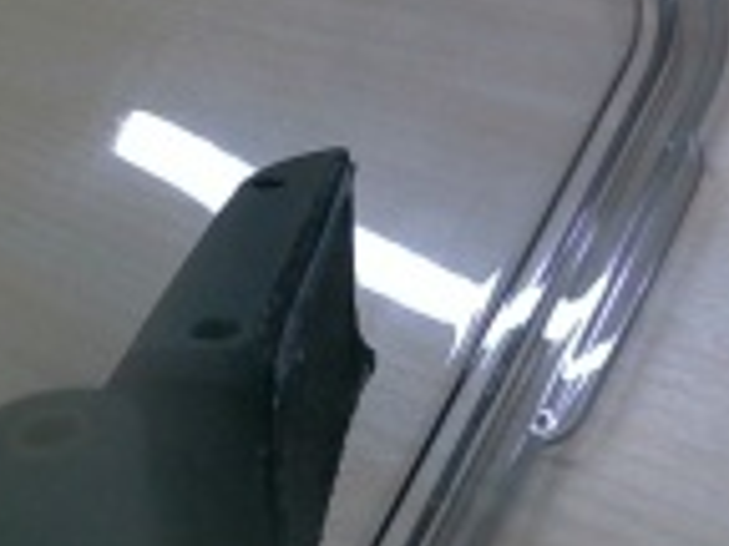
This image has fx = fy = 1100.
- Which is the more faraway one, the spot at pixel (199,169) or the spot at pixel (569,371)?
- the spot at pixel (199,169)
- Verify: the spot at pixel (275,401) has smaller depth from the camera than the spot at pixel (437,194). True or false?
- true
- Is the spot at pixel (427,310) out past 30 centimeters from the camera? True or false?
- false
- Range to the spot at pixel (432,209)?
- about 15.6 centimeters
